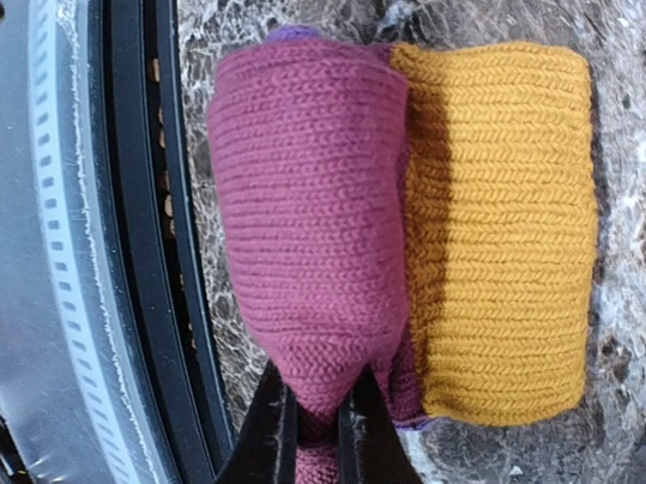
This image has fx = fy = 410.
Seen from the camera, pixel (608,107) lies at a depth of 0.064 m.
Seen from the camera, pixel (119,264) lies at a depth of 0.154 m.
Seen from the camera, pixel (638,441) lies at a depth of 0.070 m.
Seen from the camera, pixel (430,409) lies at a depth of 0.083 m.
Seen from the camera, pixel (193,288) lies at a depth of 0.133 m.
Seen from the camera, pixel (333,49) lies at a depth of 0.061 m.
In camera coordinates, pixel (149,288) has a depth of 0.147 m.
